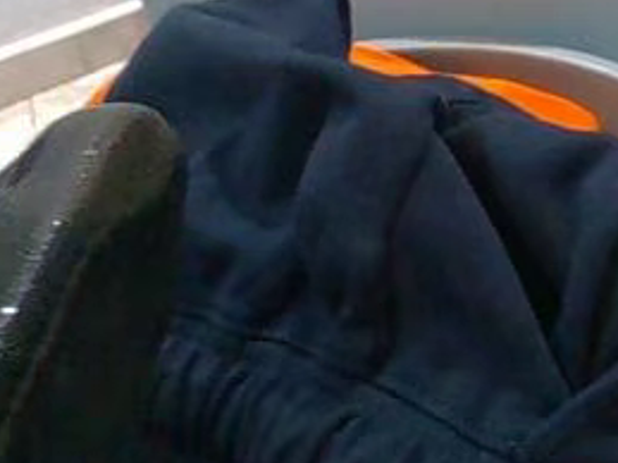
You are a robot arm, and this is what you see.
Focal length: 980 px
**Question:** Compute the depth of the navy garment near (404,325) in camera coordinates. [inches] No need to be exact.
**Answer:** 9 inches

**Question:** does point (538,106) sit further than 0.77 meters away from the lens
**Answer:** no

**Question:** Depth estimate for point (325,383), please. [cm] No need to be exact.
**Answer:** 24 centimeters

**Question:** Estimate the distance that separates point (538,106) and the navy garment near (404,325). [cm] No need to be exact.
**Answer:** 23 centimeters

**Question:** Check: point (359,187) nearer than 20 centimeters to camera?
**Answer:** no

